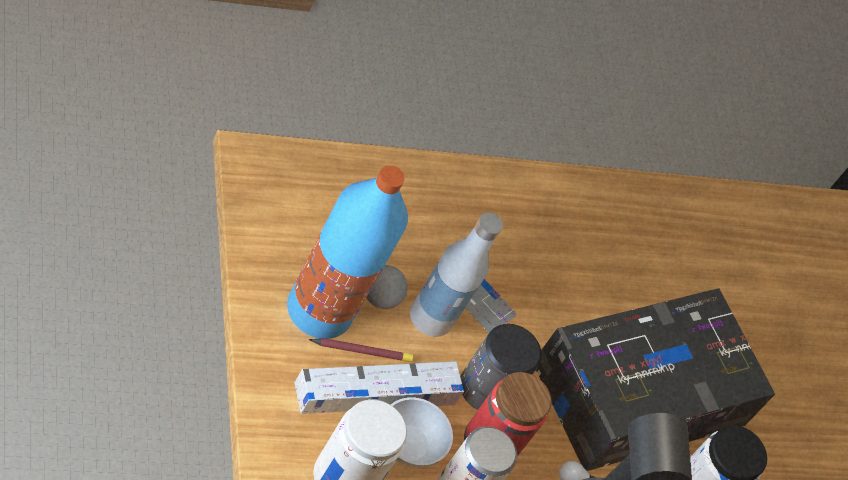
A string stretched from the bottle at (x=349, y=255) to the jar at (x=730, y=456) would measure 0.5 m.
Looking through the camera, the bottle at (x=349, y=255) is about 2.5 m away.
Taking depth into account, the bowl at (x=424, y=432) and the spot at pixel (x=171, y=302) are 1.2 m apart.
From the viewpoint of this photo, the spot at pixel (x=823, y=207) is 3.0 m away.
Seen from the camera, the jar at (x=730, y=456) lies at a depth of 2.6 m.
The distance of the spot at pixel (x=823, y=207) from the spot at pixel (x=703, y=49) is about 1.4 m.
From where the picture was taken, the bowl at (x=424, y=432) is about 2.6 m away.
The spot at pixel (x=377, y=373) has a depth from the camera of 2.6 m.
